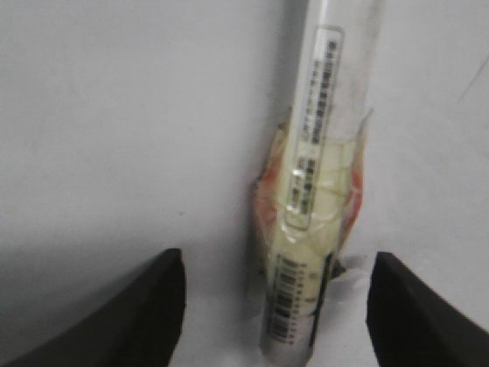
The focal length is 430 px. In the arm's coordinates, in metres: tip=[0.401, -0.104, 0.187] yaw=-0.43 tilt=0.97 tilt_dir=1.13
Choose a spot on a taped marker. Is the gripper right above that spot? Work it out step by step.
Taped marker: at (310, 141)
Where the gripper would land: (278, 281)
Offset right in the image ≈ 0.004 m
Offset up in the image ≈ 0.013 m
Image right, in the arm's axes = (cos(yaw), sin(yaw)) = (cos(-0.43), sin(-0.43)) = (0.909, -0.417)
Image up, in the arm's axes = (-sin(yaw), cos(yaw)) = (0.417, 0.909)
Move = offset right × image right + offset up × image up = 0.004 × (0.909, -0.417) + 0.013 × (0.417, 0.909) = (0.009, 0.010) m
Goal = tip + move = (0.401, -0.104) + (0.009, 0.010) = (0.410, -0.094) m
Distance to move = √(0.009² + 0.010²) = 0.013 m
Lined up (within 0.02 m)? 0.013 < 0.02, so yes
